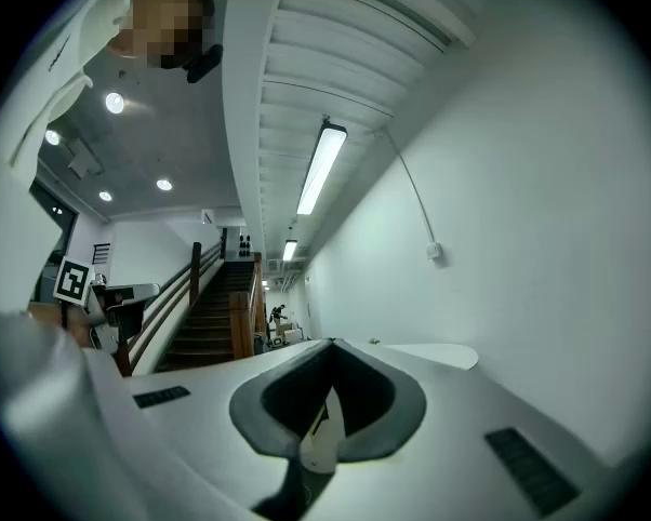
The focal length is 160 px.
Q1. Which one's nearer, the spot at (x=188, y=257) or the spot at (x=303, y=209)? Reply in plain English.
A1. Out of the spot at (x=188, y=257) and the spot at (x=303, y=209), closest to the camera is the spot at (x=303, y=209).

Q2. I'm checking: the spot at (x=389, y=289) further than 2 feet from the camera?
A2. yes

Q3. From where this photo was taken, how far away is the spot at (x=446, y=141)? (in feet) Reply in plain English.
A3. The picture puts the spot at (x=446, y=141) at a depth of 2.5 feet.

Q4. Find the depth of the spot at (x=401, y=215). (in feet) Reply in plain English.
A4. The distance from the camera to the spot at (x=401, y=215) is 4.0 feet.

